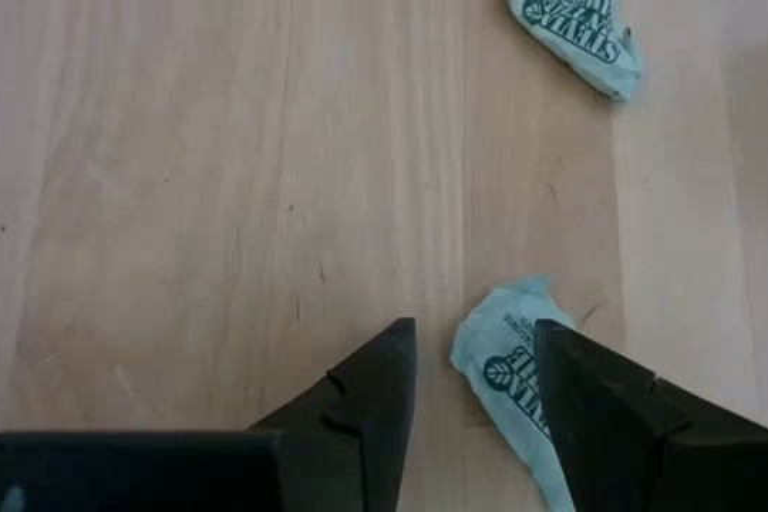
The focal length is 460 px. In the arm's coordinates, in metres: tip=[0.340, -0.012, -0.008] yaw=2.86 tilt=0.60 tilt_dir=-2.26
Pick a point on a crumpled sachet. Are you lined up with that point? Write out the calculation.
Crumpled sachet: at (508, 373)
Going straight down, the gripper lands at: (466, 335)
Gap right in the image: about 0.010 m
Gap up in the image: about -0.009 m
Image right, in the arm's axes = (cos(yaw), sin(yaw)) = (cos(2.86), sin(2.86)) = (-0.961, 0.278)
Image up, in the arm's axes = (-sin(yaw), cos(yaw)) = (-0.278, -0.961)
Move = gap right * image right + gap up * image up = 0.010 * (-0.961, 0.278) + (-0.009) * (-0.278, -0.961) = (-0.007, 0.011) m
Goal = tip + move = (0.340, -0.012) + (-0.007, 0.011) = (0.333, -0.001) m
Distance to move = sqrt((-0.007)^2 + 0.011^2) = 0.013 m
Lined up (within 0.02 m)? 0.013 < 0.02, so yes
